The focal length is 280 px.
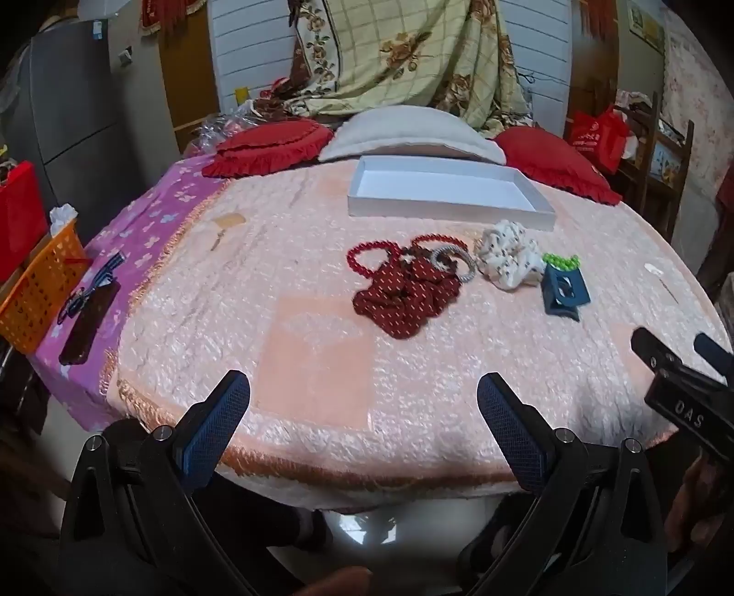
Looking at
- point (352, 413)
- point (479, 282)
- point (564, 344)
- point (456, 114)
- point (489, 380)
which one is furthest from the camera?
point (456, 114)

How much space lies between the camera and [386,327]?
25.1 centimetres

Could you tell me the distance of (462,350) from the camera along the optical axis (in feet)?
0.777

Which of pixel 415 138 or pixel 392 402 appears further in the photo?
pixel 415 138

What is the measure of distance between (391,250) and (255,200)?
0.307 metres

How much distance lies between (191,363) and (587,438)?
367mm

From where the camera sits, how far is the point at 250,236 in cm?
38.9

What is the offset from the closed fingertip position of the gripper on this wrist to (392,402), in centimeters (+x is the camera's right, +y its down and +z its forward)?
(2.2, 4.3, 7.6)

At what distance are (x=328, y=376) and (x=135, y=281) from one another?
0.364 meters

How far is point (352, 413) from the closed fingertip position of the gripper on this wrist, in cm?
8.7

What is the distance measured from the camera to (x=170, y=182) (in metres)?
0.650

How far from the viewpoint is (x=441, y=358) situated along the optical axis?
0.233 m

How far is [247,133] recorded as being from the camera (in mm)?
617

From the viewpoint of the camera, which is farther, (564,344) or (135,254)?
(135,254)

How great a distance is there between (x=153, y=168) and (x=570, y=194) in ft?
6.706

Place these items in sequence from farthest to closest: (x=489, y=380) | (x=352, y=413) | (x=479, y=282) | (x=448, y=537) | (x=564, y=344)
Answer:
1. (x=448, y=537)
2. (x=479, y=282)
3. (x=564, y=344)
4. (x=352, y=413)
5. (x=489, y=380)

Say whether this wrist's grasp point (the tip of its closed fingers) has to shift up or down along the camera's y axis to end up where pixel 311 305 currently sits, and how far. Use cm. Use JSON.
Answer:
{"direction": "up", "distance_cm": 3.0}

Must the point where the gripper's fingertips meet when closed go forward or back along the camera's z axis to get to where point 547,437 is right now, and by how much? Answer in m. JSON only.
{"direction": "back", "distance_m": 0.068}

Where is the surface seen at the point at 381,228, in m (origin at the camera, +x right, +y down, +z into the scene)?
(0.025, -0.099, 0.380)

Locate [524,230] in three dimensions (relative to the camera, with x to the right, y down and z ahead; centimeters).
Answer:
(19.2, -8.3, 29.1)

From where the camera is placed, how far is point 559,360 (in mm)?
219

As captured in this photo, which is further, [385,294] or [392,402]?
[385,294]

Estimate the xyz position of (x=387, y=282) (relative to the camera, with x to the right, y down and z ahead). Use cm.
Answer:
(2.3, -1.6, 26.0)

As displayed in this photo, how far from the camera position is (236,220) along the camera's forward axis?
1.412 ft

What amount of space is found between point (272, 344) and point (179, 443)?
19.1 centimetres

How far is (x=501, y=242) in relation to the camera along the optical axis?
28.7 cm

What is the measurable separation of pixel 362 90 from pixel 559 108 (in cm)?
101.5
